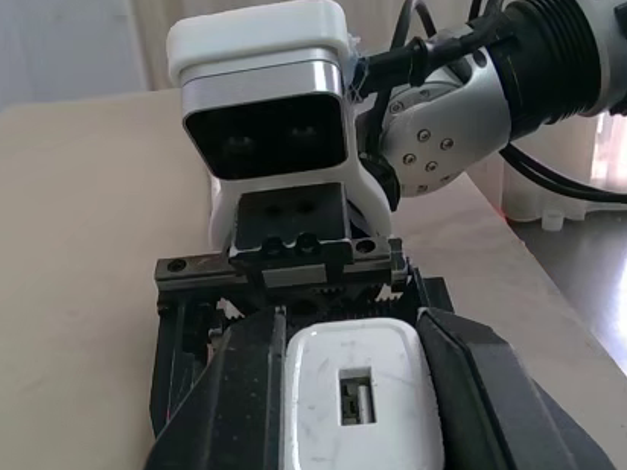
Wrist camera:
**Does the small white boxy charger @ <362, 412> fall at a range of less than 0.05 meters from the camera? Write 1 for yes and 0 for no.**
0

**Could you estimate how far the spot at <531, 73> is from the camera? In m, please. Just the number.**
0.262

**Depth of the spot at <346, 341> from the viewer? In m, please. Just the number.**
0.091

